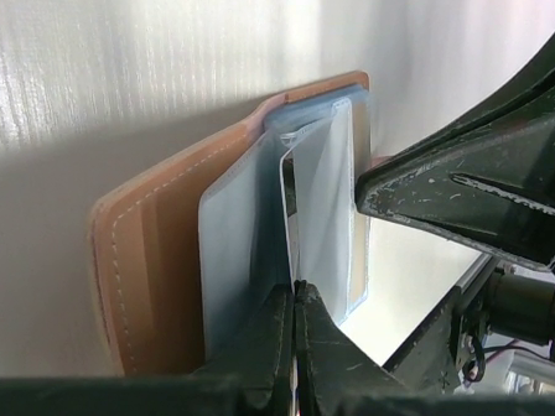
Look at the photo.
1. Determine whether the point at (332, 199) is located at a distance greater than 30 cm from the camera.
no
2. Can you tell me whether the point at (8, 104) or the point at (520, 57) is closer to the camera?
the point at (8, 104)
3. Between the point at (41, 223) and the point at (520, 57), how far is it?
~46.1 cm
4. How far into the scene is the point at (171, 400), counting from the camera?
~3.3 cm
